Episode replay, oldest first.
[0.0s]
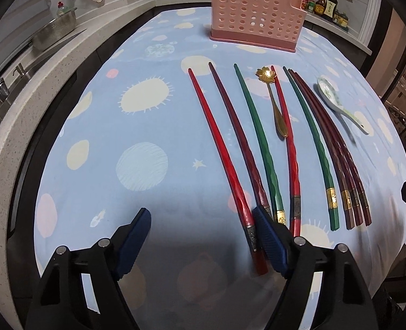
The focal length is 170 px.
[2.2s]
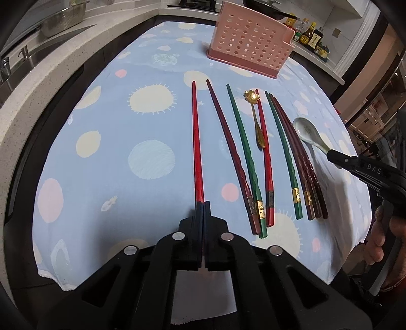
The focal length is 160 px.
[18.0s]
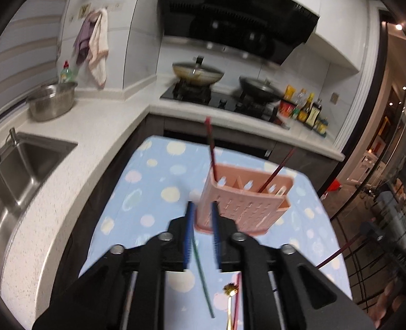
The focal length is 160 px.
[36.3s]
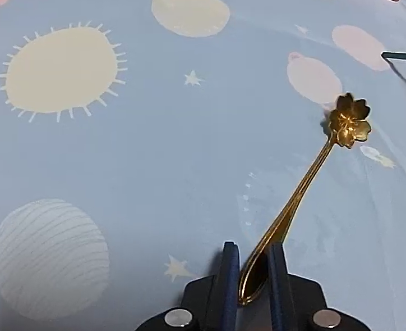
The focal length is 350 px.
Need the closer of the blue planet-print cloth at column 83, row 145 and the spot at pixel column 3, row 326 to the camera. The spot at pixel column 3, row 326
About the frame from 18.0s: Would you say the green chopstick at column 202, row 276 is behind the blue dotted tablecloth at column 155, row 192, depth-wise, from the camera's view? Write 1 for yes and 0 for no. 0
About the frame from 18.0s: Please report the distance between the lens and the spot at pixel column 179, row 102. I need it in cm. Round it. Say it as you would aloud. Seventy-four centimetres
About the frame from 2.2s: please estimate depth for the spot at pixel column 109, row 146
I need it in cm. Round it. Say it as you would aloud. Fifteen centimetres
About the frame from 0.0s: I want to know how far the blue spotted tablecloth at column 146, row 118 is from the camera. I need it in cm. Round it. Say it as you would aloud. Sixteen centimetres
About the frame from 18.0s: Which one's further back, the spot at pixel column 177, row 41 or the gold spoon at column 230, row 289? The spot at pixel column 177, row 41
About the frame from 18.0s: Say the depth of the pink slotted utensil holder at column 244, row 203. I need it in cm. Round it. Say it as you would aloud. Twenty-six centimetres
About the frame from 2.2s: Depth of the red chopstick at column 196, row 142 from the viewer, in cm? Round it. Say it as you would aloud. Seventeen centimetres
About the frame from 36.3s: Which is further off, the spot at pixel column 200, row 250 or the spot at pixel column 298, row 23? The spot at pixel column 298, row 23
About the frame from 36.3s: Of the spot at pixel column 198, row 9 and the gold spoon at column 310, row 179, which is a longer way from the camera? The spot at pixel column 198, row 9
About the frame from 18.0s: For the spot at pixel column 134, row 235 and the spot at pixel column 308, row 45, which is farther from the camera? The spot at pixel column 308, row 45
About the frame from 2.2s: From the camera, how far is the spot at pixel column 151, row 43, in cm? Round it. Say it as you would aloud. Twenty-seven centimetres
